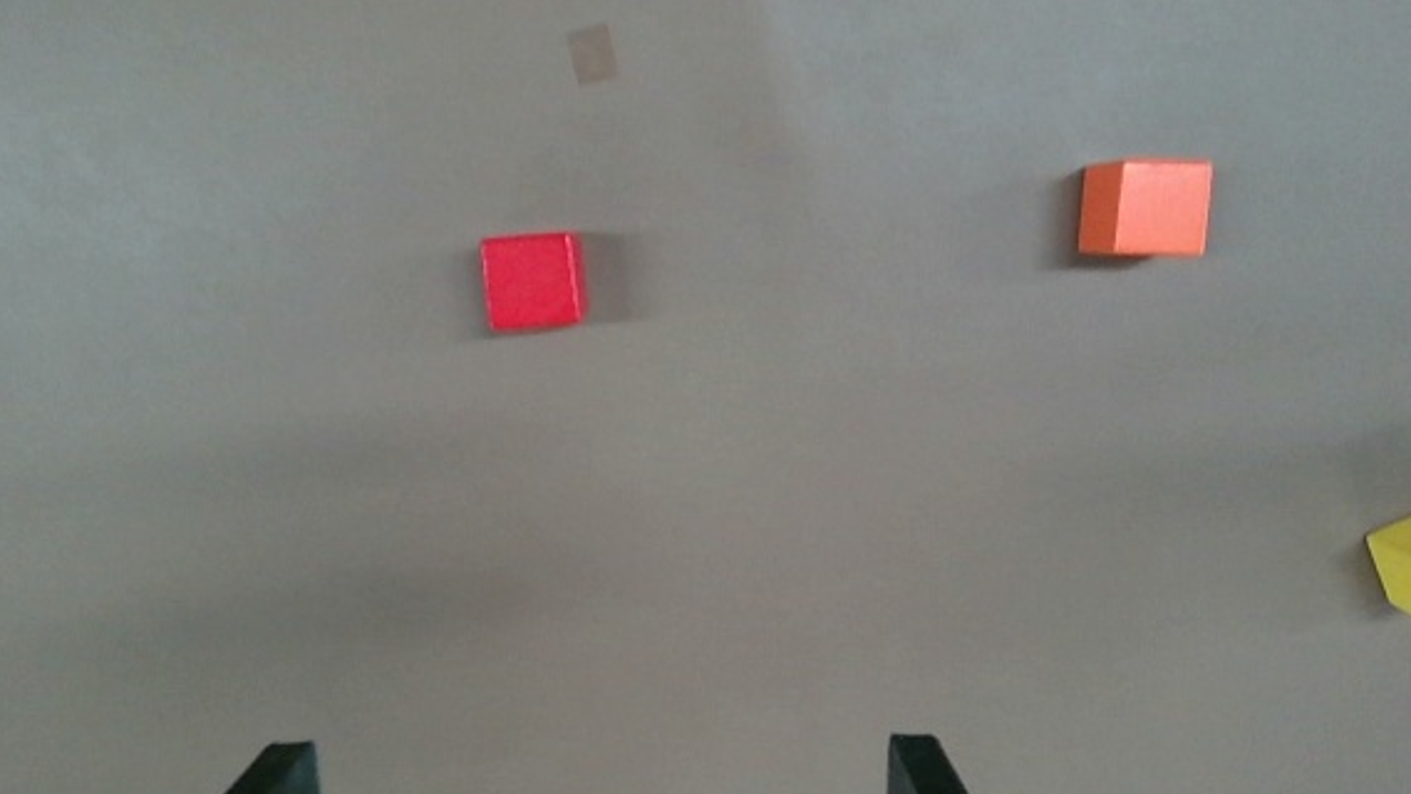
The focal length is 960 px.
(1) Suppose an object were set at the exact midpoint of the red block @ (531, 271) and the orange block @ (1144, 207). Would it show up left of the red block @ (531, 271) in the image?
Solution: no
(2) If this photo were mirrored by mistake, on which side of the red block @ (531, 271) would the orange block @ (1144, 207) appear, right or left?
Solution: left
